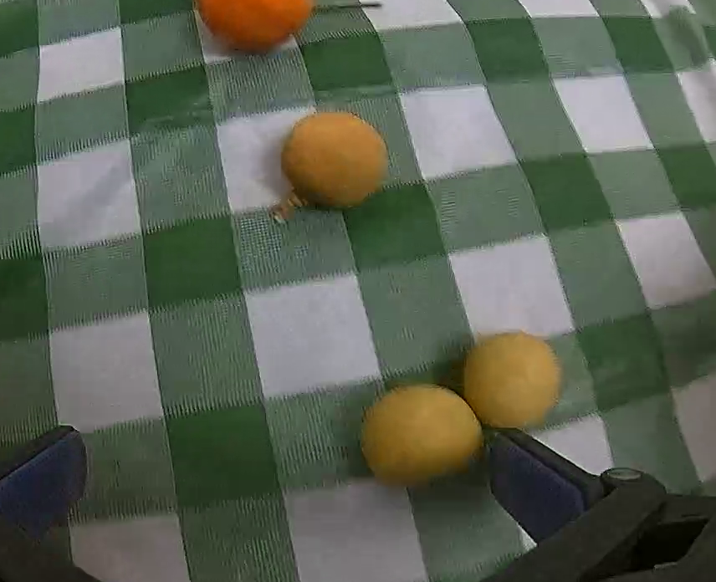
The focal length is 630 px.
Checking: how far is the spot at 84,127 from my camera right now? Roughly is fine.
=> 186 millimetres
Which has the larger depth value, the spot at 163,574 or the spot at 607,384?
=> The spot at 607,384
Guess how far the spot at 63,257 is from the lens. Roughly is fine.
=> 173 millimetres
Straight-line distance, the spot at 510,170 to the spot at 84,127? Roughly is fine.
=> 140 millimetres
How far away from the viewer does the spot at 510,170 sit? Roughly is fine.
=> 195 millimetres
Which one's nearer, the spot at 503,121 or the spot at 503,357?
=> The spot at 503,357
